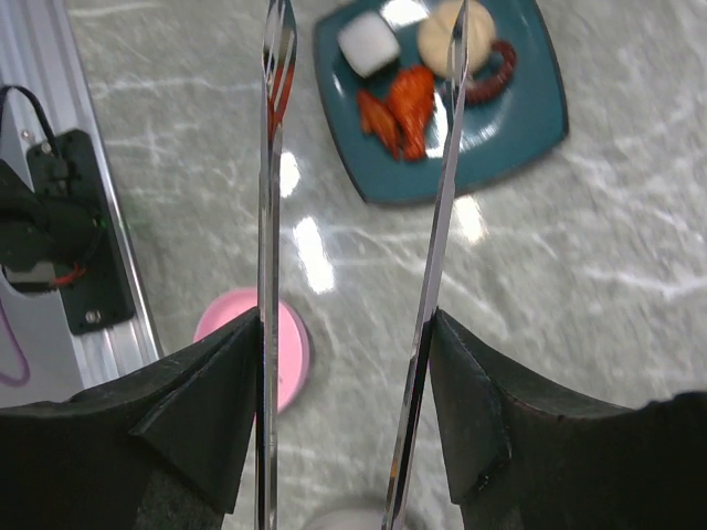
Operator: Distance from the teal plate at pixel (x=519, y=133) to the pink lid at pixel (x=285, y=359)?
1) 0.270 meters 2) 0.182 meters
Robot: 1)
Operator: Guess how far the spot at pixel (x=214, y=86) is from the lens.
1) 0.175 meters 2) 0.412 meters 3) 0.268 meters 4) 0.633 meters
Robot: 2)
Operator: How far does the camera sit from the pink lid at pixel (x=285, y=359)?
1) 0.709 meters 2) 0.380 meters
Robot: 2)
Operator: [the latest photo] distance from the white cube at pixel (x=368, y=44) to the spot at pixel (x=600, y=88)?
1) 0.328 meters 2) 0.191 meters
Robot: 2)
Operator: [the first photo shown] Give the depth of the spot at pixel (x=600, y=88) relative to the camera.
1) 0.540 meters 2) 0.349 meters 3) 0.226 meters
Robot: 2)
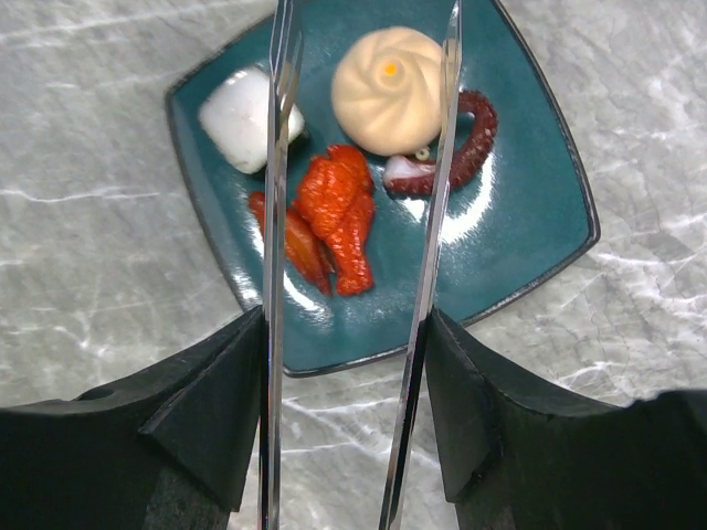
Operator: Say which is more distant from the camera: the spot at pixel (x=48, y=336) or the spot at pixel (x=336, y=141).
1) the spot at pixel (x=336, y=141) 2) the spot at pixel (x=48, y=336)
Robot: 2)
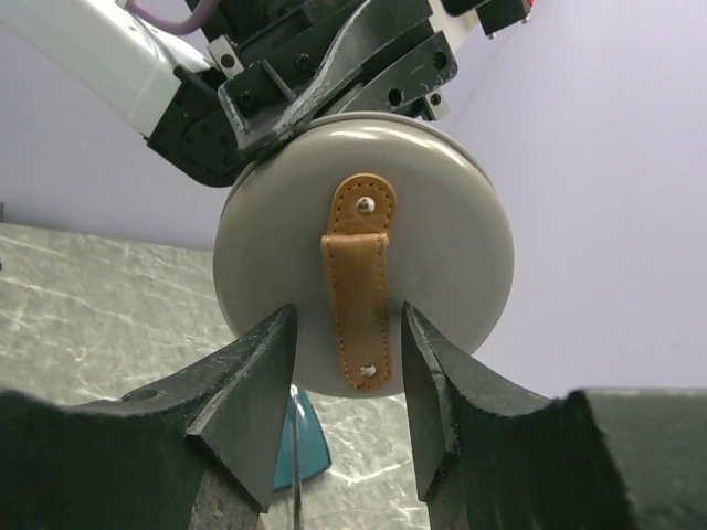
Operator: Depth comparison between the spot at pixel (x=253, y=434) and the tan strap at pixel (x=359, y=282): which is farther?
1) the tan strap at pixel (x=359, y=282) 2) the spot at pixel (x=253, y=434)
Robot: 1)
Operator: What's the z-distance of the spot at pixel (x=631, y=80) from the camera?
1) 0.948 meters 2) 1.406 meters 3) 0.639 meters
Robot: 3)
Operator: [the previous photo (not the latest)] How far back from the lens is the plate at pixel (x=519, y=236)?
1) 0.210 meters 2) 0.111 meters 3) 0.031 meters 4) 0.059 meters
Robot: 1)
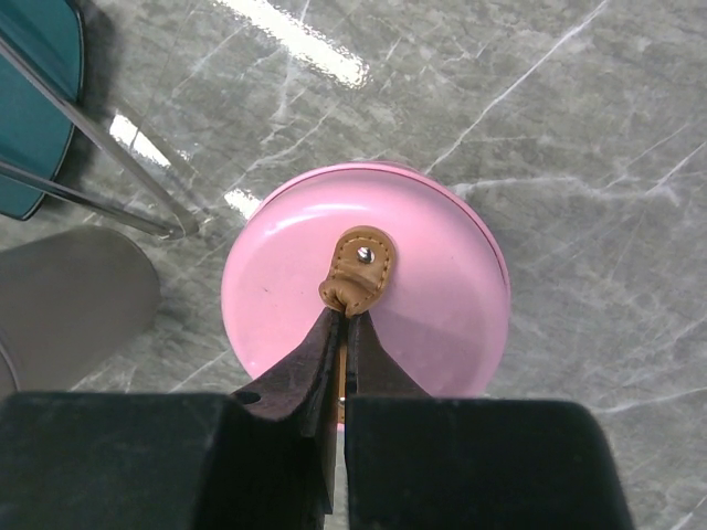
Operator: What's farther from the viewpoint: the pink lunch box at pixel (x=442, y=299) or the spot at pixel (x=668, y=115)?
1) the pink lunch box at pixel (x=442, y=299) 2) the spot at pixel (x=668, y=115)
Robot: 2)
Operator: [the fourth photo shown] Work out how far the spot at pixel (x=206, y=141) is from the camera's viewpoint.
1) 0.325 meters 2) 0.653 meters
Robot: 1)
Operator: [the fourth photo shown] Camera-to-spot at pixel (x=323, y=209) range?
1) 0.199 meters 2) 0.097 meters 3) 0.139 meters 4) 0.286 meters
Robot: 3)
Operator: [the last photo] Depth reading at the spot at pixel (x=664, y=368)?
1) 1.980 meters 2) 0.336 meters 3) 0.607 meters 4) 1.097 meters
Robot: 2)
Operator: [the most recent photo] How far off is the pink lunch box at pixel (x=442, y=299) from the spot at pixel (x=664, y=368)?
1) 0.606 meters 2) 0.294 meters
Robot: 2)
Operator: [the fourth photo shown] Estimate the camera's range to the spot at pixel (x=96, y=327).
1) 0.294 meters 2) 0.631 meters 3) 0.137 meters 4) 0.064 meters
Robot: 1)
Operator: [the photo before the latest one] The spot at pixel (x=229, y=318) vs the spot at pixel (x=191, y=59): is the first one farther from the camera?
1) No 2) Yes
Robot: 1)
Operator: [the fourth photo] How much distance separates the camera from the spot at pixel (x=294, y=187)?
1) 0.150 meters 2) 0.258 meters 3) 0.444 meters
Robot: 1)
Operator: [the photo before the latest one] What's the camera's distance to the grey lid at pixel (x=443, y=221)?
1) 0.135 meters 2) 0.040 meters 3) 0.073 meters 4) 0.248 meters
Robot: 1)
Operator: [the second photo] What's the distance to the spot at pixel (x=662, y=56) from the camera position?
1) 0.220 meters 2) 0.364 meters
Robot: 1)
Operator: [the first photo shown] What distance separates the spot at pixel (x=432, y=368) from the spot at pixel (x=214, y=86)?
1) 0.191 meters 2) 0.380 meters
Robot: 2)
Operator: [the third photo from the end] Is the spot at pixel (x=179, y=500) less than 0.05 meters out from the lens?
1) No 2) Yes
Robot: 1)
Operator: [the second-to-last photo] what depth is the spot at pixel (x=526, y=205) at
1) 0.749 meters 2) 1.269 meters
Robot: 1)
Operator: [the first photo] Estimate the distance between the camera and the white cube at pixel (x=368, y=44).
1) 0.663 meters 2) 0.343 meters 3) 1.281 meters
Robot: 2)
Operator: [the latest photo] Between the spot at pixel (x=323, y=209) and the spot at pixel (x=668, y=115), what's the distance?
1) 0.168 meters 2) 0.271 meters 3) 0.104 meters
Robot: 2)
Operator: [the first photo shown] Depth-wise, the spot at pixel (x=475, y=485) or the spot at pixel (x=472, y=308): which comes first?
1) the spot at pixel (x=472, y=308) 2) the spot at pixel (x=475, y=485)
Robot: 2)
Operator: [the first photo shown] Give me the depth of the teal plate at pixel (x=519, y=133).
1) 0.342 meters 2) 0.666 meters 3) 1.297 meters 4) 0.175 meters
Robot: 1)
